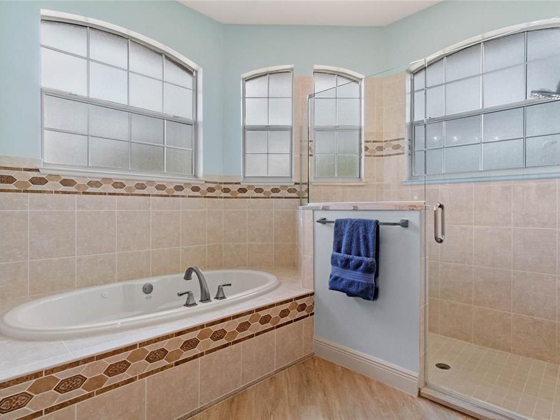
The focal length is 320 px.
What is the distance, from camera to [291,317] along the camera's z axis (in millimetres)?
2116

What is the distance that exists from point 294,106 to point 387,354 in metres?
2.38

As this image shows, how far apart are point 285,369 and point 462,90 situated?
232 cm

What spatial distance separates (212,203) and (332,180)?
123 cm

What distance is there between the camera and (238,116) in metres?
3.24

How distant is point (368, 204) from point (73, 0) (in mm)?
2557

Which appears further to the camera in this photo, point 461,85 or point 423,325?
point 461,85

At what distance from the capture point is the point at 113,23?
2.53m

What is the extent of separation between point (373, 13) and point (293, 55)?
842 millimetres

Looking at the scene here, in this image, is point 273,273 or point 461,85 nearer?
point 461,85

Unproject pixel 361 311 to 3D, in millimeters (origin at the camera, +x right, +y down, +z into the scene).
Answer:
(526, 658, 2029)

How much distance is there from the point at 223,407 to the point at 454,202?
1.82 m

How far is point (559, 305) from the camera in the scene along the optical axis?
5.99 feet

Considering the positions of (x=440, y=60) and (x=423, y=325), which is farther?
(x=440, y=60)

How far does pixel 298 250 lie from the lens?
3.05 m

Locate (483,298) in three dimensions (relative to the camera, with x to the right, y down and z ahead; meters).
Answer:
(1.39, 0.61, 2.13)

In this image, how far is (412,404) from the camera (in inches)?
66.6

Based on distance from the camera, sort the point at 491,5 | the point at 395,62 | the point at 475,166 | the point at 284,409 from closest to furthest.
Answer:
the point at 284,409 → the point at 475,166 → the point at 491,5 → the point at 395,62

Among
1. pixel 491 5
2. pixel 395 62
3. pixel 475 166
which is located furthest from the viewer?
pixel 395 62

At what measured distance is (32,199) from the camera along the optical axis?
84.3 inches

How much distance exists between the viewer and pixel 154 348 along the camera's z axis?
1475 mm

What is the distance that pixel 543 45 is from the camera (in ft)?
6.08

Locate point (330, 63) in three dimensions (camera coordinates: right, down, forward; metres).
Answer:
(0.51, -1.48, 3.19)
